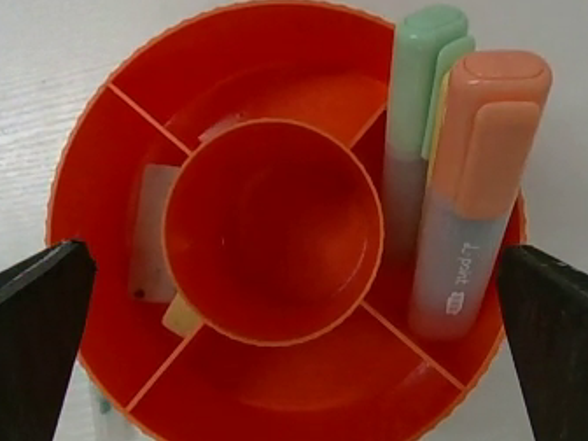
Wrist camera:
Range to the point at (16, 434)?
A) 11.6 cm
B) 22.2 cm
A)
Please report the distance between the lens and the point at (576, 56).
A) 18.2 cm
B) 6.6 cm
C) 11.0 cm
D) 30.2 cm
D)
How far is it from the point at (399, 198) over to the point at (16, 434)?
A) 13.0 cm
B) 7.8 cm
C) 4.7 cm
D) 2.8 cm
A)
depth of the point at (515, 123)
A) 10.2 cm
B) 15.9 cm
B)
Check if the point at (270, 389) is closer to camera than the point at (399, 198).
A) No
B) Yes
A)
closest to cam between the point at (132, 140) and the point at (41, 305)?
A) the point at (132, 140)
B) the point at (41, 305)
B)
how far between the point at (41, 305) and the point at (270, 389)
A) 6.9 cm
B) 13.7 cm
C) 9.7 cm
B)
